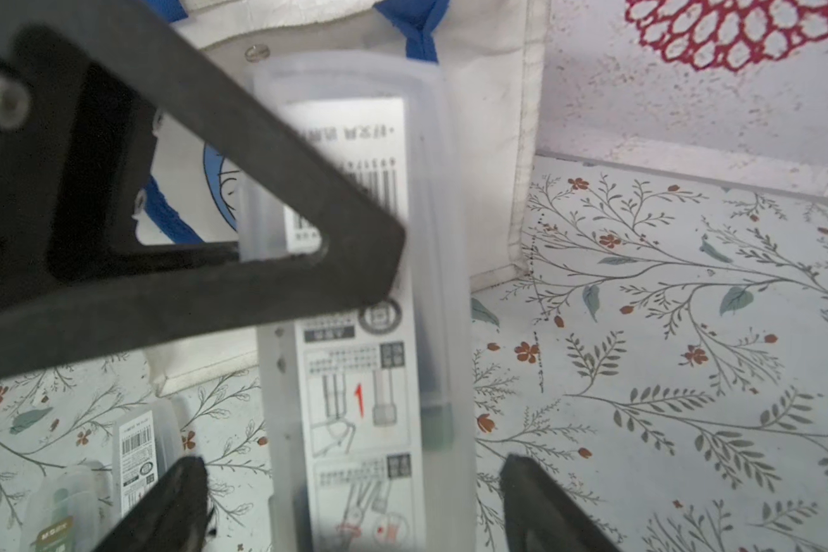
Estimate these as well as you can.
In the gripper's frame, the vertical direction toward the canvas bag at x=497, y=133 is up.
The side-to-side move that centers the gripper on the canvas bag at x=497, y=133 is 3.7 inches right.
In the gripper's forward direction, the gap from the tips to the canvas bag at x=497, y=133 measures 8.9 inches.
